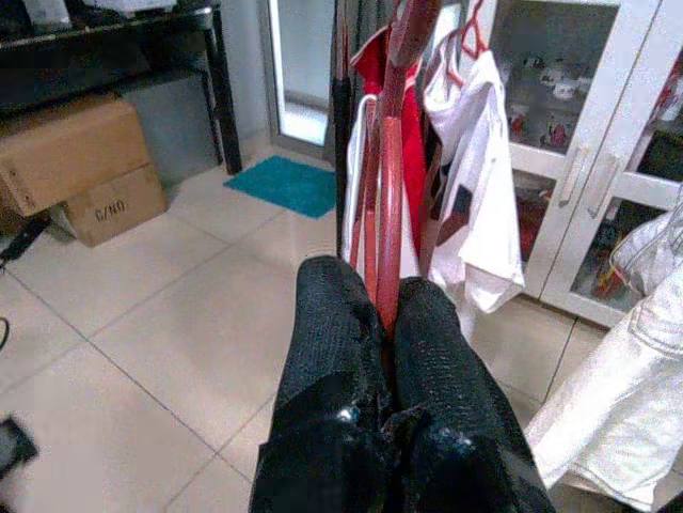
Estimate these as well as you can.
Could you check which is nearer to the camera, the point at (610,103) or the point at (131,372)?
the point at (610,103)

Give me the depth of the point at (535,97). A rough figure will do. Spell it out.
one thousand fifty millimetres

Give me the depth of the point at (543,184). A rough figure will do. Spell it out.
one thousand seventy-eight millimetres

